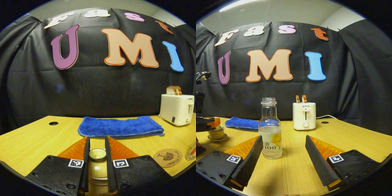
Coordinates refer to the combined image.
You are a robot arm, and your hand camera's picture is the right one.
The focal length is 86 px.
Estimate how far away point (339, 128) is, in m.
0.46
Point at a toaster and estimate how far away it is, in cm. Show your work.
Position in the image: (304, 116)
Edges: (292, 112), (316, 112)
Size in pixels = 316 - 292 = 24 px
True size ≈ 14.7 cm
Distance = focal length * true size / size in pixels = 86 * 14.7 / 24 = 52.7 cm
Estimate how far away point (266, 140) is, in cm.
22.0
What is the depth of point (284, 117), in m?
0.77
